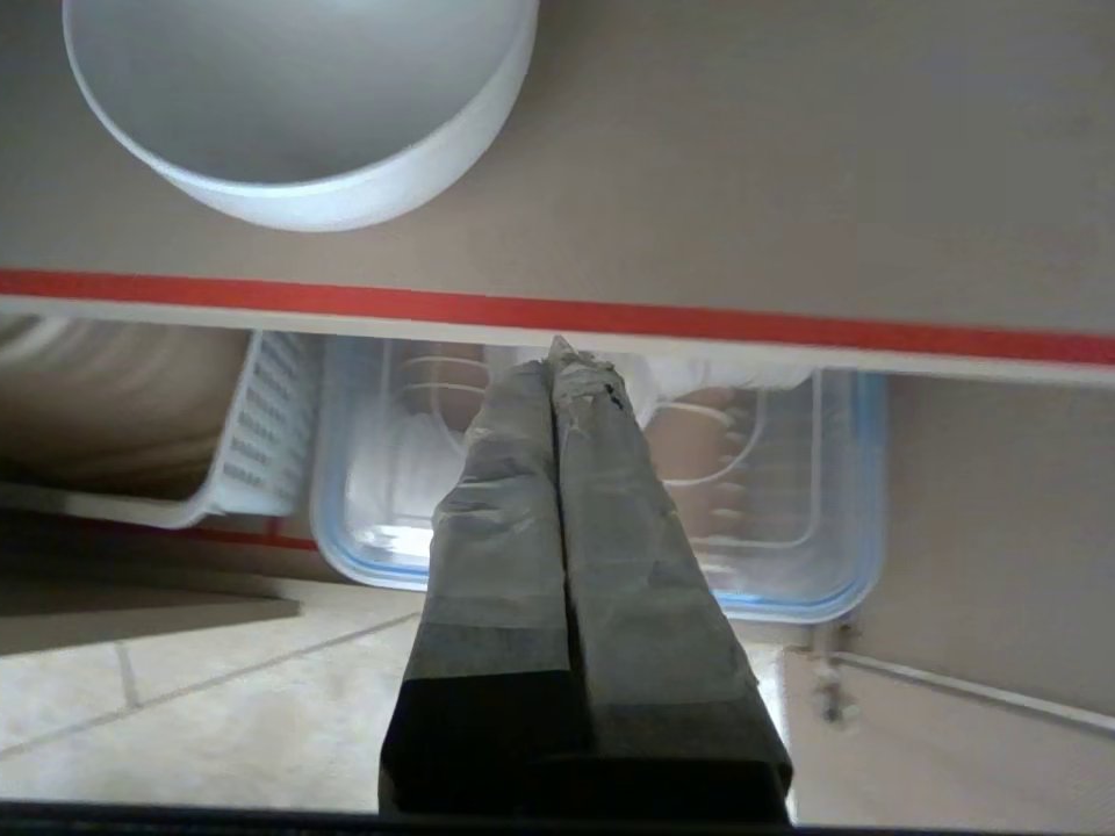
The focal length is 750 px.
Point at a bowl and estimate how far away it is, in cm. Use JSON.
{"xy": [299, 105], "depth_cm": 22.6}
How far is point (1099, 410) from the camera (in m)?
0.258
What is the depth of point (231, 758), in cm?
67.5
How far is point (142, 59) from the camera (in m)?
0.193
